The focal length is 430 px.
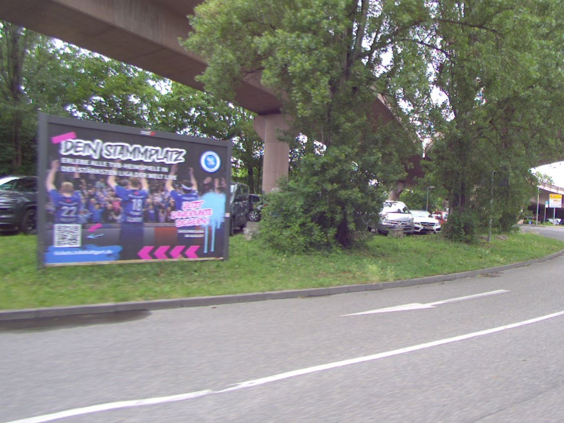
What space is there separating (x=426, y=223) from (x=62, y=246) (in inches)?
734

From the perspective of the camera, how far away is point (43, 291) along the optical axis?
7.14m

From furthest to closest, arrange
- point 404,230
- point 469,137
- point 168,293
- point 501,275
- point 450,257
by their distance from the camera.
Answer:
point 404,230, point 469,137, point 450,257, point 501,275, point 168,293

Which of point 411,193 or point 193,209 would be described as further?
point 411,193

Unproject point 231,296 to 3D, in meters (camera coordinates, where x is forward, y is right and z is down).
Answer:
(7.78, -0.90, 1.47)

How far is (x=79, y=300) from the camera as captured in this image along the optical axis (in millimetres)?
6890

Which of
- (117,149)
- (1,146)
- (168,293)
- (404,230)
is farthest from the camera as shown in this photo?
(1,146)

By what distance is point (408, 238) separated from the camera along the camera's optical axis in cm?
1767

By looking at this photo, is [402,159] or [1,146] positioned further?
[1,146]

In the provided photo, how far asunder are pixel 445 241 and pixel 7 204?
15.2 m

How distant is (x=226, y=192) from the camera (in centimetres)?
1029

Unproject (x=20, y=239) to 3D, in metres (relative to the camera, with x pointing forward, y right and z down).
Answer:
(10.96, -6.20, 0.66)

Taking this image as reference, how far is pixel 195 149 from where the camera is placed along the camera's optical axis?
32.6ft

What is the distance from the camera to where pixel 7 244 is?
403 inches

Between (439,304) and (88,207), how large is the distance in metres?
6.98

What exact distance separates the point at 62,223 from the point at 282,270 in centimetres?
449

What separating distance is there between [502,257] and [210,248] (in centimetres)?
1049

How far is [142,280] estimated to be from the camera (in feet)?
28.1

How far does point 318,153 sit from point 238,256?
367cm

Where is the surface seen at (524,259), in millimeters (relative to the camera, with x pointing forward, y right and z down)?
(15187, 9171, 1754)

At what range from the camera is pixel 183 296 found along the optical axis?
24.3ft

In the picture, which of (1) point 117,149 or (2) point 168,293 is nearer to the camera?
(2) point 168,293

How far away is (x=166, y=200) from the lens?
9.65 m
